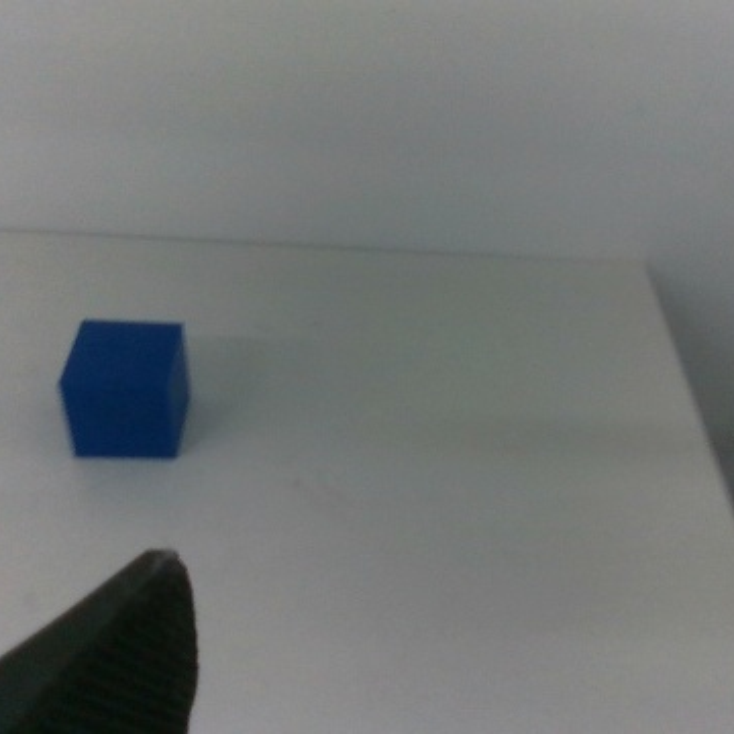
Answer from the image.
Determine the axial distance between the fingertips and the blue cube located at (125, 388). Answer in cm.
Around 31.8 centimeters to go.
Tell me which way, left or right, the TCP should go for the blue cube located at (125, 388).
My answer: left.
